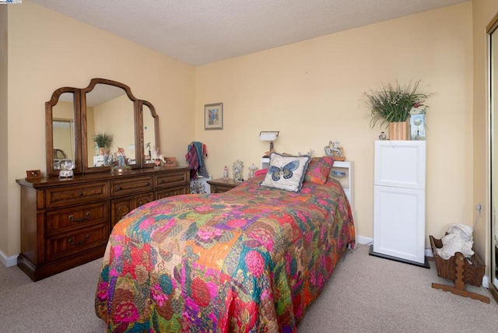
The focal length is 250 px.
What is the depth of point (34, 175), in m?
2.463
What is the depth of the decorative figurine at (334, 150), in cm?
309.0
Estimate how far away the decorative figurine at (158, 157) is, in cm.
368.6
